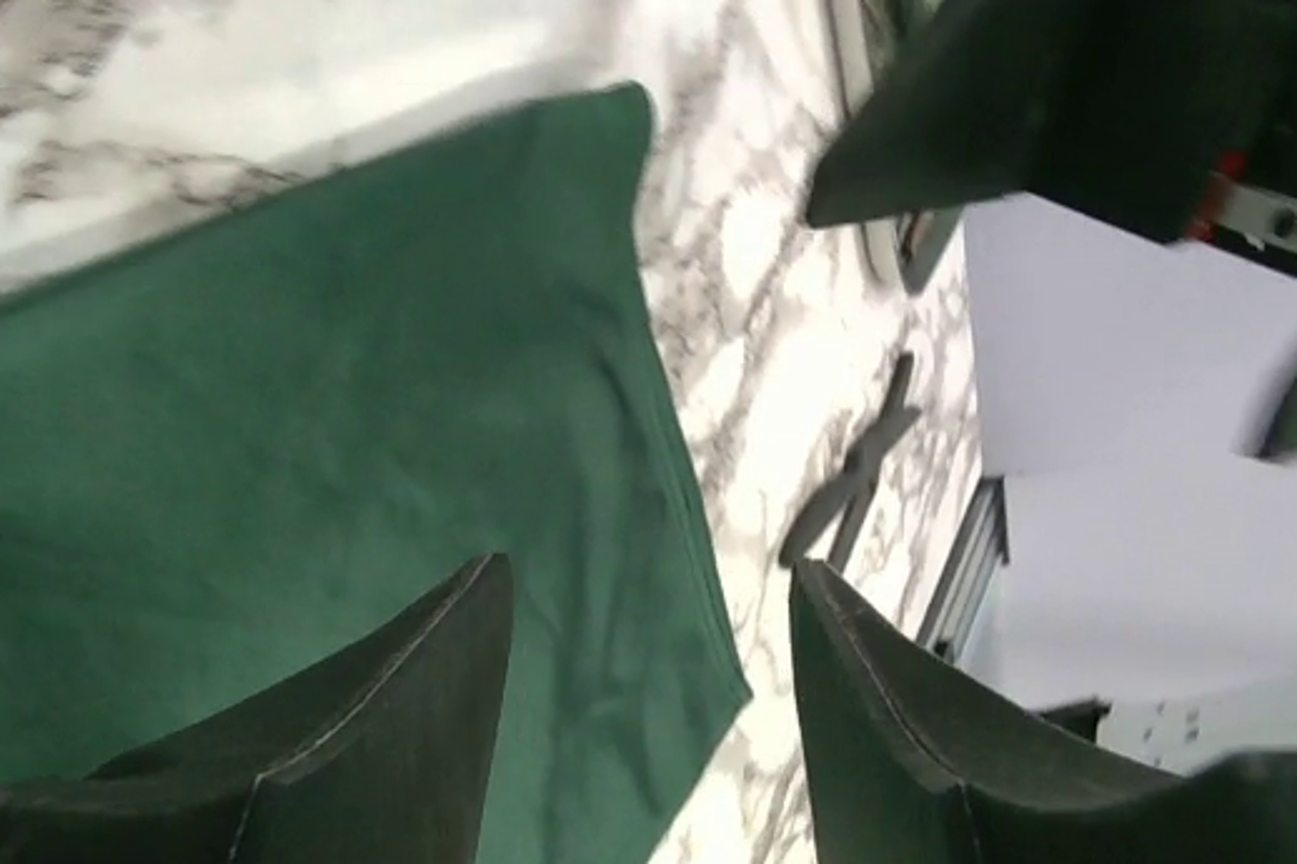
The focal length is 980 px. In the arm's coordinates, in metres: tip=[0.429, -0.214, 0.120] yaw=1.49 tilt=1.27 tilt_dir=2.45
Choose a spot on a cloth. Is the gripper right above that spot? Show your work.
Cloth: at (179, 467)
Going straight down, the gripper lands at: (234, 555)
Offset right in the picture ≈ -0.012 m
Offset up in the picture ≈ 0.018 m
Picture right, in the arm's axes = (cos(yaw), sin(yaw)) = (cos(1.49), sin(1.49)) = (0.081, 0.997)
Picture up, in the arm's axes = (-sin(yaw), cos(yaw)) = (-0.997, 0.081)
Move = offset right · picture right + offset up · picture up = -0.012 · (0.081, 0.997) + 0.018 · (-0.997, 0.081) = (-0.019, -0.011) m
New position = tip + move = (0.429, -0.214) + (-0.019, -0.011) = (0.410, -0.225) m
Distance to move = √((-0.019)² + (-0.011)²) = 0.022 m
Lined up (within 0.02 m)? 0.022 ≥ 0.02, so no
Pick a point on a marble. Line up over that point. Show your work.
Marble: at (141, 36)
Going straight down, the gripper lands at: (234, 555)
Offset right in the picture ≈ -0.024 m
Offset up in the picture ≈ 0.094 m
Picture right, in the arm's axes = (cos(yaw), sin(yaw)) = (cos(1.49), sin(1.49)) = (0.081, 0.997)
Picture up, in the arm's axes = (-sin(yaw), cos(yaw)) = (-0.997, 0.081)
Move = offset right · picture right + offset up · picture up = -0.024 · (0.081, 0.997) + 0.094 · (-0.997, 0.081) = (-0.096, -0.016) m
New position = tip + move = (0.429, -0.214) + (-0.096, -0.016) = (0.333, -0.230) m
Distance to move = √((-0.096)² + (-0.016)²) = 0.097 m
Already lined up (within 0.02 m)? 0.097 ≥ 0.02, so no
